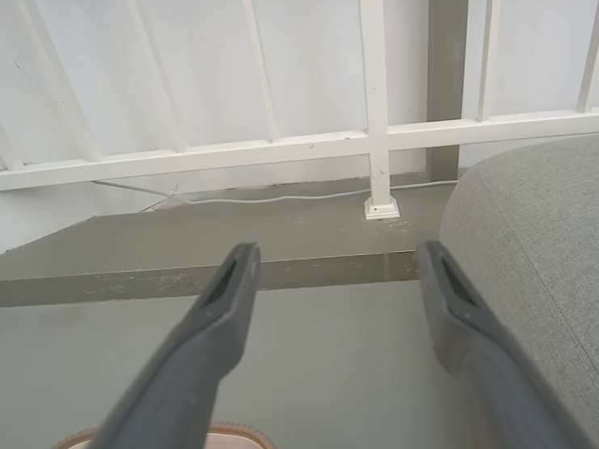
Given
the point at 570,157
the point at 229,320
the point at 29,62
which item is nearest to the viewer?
the point at 229,320

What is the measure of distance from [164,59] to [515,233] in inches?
34.78

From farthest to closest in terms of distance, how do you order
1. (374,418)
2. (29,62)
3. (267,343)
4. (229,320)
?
(29,62) → (267,343) → (374,418) → (229,320)

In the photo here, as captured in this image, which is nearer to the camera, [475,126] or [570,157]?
[570,157]

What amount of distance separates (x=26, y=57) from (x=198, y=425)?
1047 mm

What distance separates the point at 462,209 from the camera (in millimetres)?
453

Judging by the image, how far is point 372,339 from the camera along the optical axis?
66.9cm

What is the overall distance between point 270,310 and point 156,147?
57.6 cm

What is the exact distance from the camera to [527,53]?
0.828 metres

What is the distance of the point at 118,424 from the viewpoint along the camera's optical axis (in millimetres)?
62

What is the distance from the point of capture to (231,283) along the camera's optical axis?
0.303 ft

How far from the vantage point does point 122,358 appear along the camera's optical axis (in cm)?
72.9

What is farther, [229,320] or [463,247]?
[463,247]

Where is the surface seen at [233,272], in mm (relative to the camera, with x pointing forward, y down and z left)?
(96, 12, 16)

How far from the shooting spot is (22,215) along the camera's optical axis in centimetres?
96.9

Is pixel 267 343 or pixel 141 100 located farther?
pixel 141 100

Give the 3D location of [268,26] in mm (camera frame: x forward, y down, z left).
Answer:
(895, -447, 69)

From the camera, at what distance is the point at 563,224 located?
32.5 cm

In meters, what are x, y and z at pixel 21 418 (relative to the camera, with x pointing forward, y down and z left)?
(0.656, 0.316, 0.452)

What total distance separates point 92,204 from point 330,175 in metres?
0.624

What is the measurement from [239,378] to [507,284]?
0.466m

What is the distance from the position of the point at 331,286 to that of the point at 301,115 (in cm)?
45.2

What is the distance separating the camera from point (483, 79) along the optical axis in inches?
27.82
